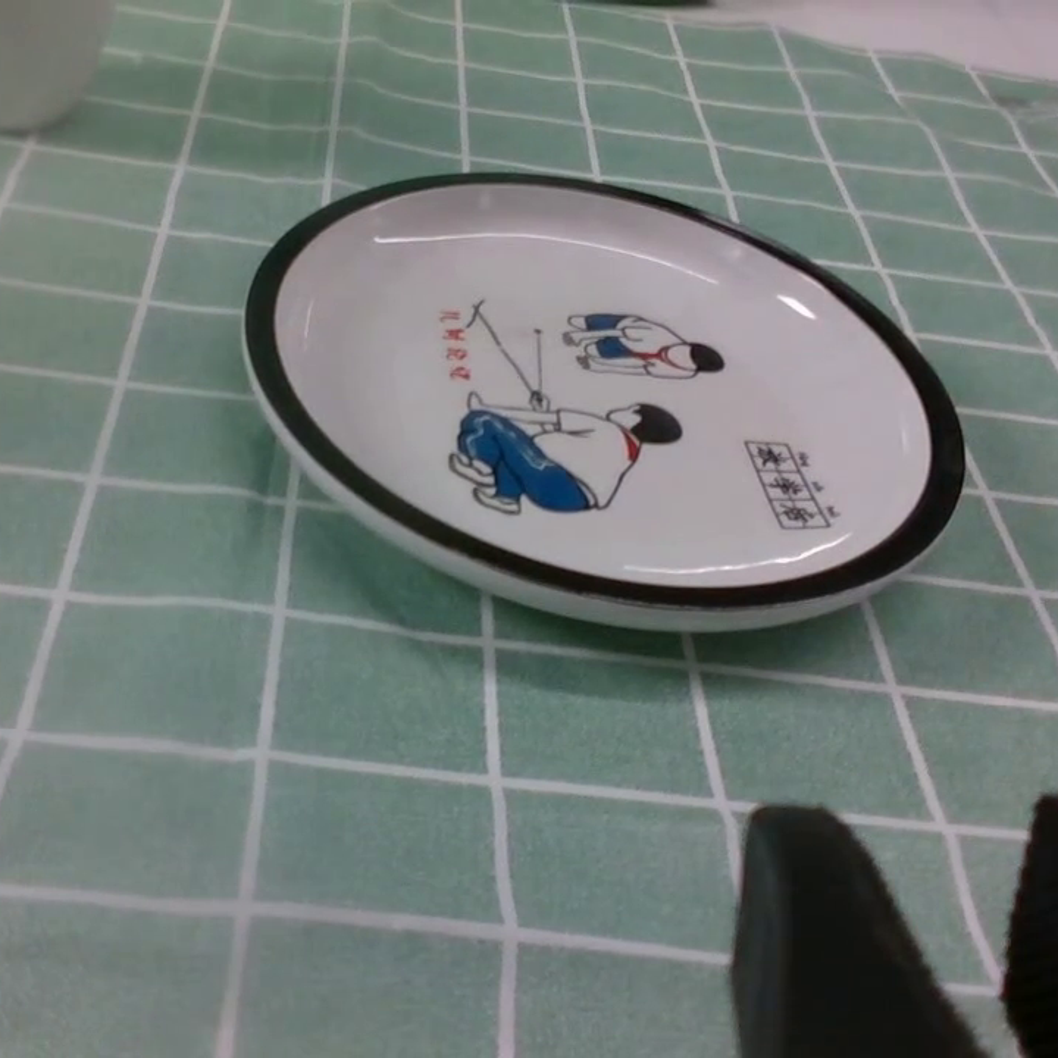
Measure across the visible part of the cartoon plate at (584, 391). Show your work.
Actual size ≈ 18.8 cm
Opposite edges: (247, 309), (956, 498)
Size in pixels = √((956 − 247)² + (498 − 309)²) = 734 px
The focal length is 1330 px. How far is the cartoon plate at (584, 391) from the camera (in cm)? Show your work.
Depth = focal length × actual size / size in pixels = 1330 × 18.8 / 734 = 34.1 cm
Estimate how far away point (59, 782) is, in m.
0.260
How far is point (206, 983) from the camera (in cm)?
23.5
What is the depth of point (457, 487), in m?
0.336
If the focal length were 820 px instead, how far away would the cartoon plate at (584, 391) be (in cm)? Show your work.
Depth = focal length × actual size / size in pixels = 820 × 18.8 / 734 = 21.0 cm
